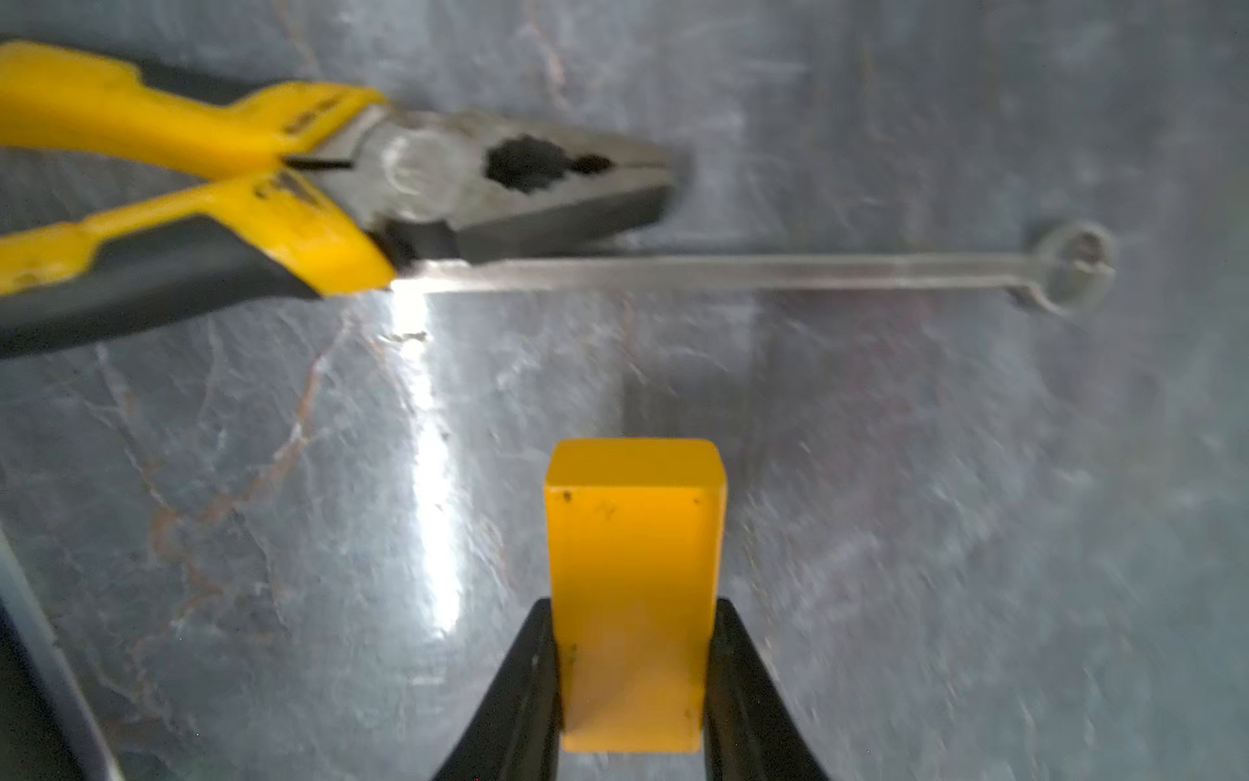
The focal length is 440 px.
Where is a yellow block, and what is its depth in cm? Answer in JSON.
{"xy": [635, 494], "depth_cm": 7.0}
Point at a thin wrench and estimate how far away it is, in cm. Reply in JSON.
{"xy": [1060, 274], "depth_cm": 10.4}
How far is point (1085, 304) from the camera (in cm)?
11.1
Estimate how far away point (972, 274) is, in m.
0.100
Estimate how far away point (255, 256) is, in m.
0.066
